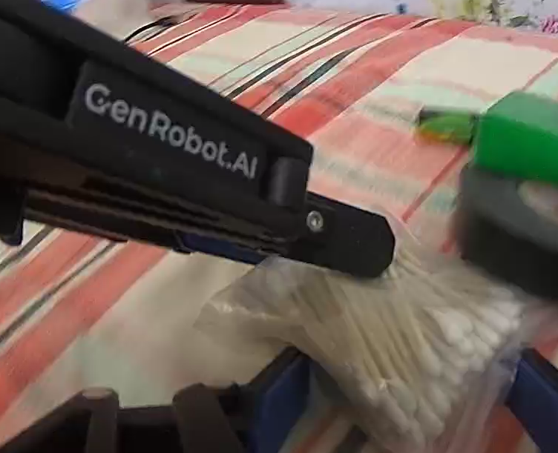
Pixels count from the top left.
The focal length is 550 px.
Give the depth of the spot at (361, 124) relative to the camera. 0.264m
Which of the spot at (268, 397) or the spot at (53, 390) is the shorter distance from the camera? The spot at (268, 397)
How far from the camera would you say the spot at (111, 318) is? 0.199m
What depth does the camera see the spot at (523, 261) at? 0.143m
